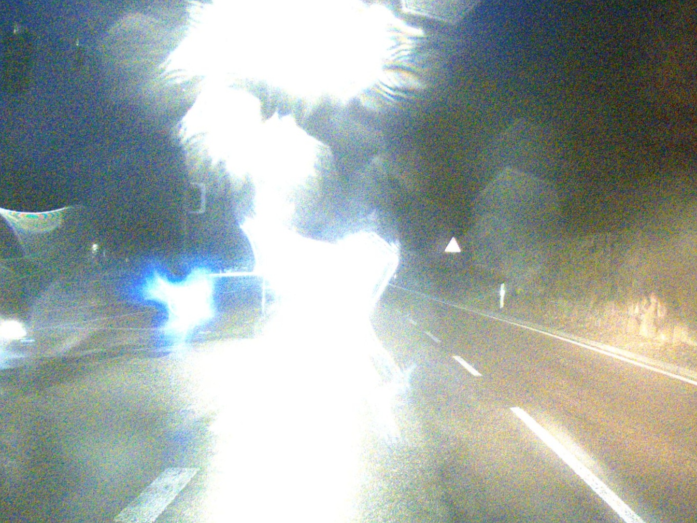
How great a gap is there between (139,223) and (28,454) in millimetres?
11708

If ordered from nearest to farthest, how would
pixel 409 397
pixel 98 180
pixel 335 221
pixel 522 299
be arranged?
pixel 409 397 → pixel 98 180 → pixel 335 221 → pixel 522 299

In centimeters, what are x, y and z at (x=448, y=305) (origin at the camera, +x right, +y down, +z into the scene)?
(543, 228, 4501)

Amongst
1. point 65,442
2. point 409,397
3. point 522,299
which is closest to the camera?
point 65,442

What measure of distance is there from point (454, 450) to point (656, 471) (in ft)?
5.79

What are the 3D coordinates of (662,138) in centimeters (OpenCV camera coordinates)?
(999, -374, 2605)

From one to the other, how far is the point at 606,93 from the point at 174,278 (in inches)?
910

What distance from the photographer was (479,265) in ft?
147

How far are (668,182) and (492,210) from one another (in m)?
24.1

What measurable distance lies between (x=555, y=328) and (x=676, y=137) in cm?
784

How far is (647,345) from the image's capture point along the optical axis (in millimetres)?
15817

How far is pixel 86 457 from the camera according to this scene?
23.7ft

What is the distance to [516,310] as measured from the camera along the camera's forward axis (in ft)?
94.6

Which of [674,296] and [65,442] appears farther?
[674,296]

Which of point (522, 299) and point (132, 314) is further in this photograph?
point (522, 299)

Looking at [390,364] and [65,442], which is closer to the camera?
[65,442]

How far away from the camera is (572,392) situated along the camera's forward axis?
10868 millimetres

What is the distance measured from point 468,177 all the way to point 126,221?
28.6 metres

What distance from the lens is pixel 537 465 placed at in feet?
22.8

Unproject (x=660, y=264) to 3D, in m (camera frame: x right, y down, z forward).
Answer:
(6.63, 0.05, 17.35)

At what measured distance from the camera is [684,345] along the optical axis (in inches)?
590

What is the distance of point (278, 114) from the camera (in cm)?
2668

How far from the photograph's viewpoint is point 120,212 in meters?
18.8
